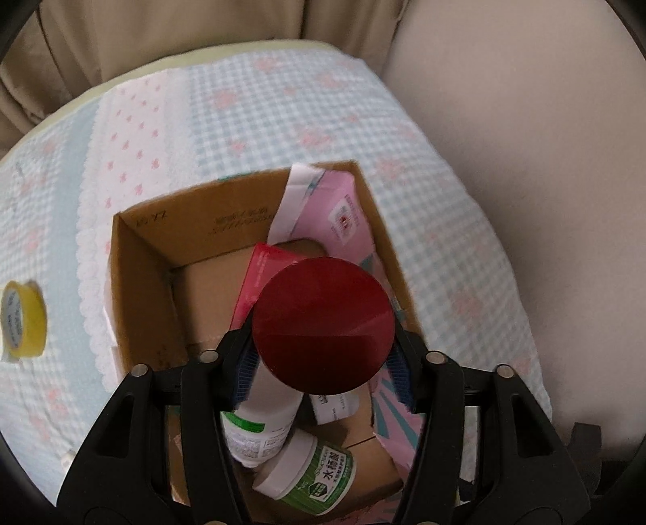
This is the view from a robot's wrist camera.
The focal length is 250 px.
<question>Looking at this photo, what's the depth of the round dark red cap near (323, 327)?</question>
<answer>The round dark red cap near (323, 327) sits about 3.3 inches away.</answer>
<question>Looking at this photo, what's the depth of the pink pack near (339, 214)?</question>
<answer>The pink pack near (339, 214) sits about 7.6 inches away.</answer>
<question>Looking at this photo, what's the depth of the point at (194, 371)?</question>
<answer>The point at (194, 371) sits about 2.6 inches away.</answer>
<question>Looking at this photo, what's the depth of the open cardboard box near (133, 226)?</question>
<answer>The open cardboard box near (133, 226) sits about 5.4 inches away.</answer>
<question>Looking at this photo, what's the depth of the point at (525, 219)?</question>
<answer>The point at (525, 219) sits about 14.2 inches away.</answer>
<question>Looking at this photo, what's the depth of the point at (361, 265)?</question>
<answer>The point at (361, 265) sits about 7.0 inches away.</answer>
